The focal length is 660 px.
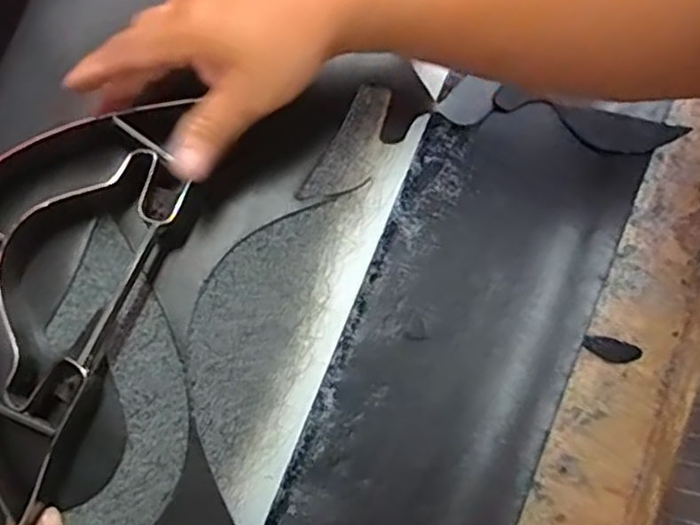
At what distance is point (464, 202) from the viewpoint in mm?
456

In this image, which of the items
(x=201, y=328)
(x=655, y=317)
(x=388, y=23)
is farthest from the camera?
(x=655, y=317)

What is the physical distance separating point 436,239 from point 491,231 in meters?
0.036

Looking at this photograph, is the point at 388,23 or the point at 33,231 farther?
the point at 33,231

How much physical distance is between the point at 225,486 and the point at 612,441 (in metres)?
0.235

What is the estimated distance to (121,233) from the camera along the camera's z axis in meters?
0.396

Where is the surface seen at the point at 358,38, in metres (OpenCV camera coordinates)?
(0.003, -0.115, 0.354)

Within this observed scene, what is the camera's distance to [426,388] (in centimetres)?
42.4

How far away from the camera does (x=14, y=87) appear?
1.417ft

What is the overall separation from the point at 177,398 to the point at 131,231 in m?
0.106

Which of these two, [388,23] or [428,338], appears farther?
[428,338]

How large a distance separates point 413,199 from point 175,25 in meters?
0.190

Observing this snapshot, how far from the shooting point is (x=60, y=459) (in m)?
0.358

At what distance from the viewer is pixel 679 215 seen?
1.473 feet

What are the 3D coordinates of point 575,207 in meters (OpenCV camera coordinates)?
(0.145, -0.035, 0.453)

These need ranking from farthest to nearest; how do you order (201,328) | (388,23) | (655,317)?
(655,317)
(201,328)
(388,23)

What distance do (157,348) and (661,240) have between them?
0.322m

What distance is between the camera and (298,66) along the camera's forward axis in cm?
35.0

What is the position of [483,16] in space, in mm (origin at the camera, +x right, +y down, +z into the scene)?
(64, -121, 347)

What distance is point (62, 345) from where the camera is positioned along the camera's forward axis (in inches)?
14.68

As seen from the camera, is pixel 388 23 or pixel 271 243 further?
pixel 271 243

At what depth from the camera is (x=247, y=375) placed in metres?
0.383

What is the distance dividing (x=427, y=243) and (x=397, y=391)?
10.0 centimetres
